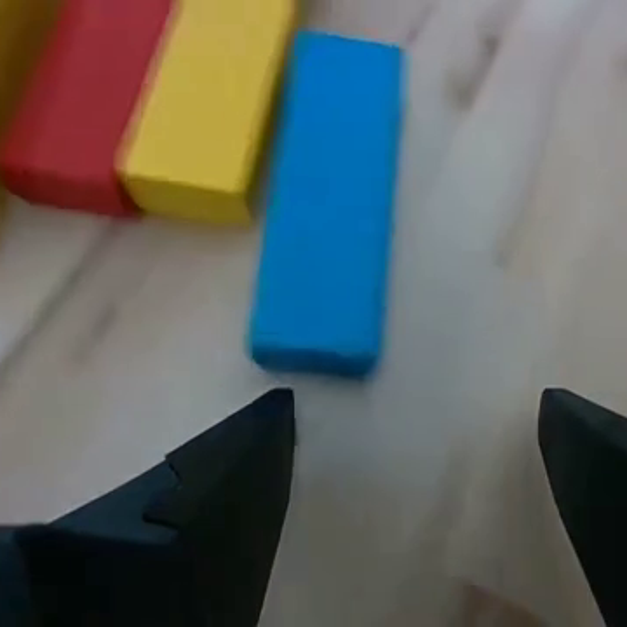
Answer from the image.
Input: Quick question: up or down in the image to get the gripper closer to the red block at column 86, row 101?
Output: up
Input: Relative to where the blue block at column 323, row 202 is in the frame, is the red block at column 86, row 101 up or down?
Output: up
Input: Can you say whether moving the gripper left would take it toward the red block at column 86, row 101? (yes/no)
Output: yes
